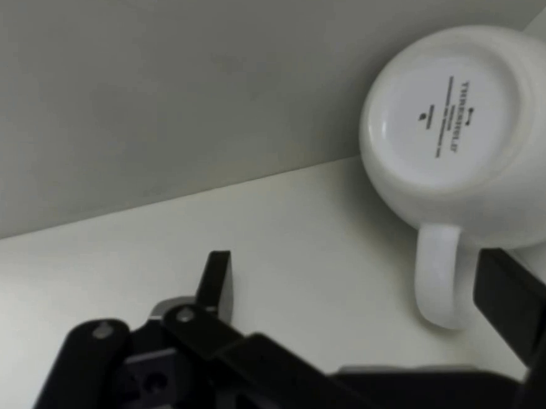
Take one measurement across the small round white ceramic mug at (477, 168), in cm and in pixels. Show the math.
Real size ≈ 9.8 cm
Opposite edges: (385, 67), (543, 240)
Apparent size = √((543 - 385)² + (240 - 67)²) = 234 px
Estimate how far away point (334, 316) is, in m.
0.19
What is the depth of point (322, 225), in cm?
21.3
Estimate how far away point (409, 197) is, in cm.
18.7
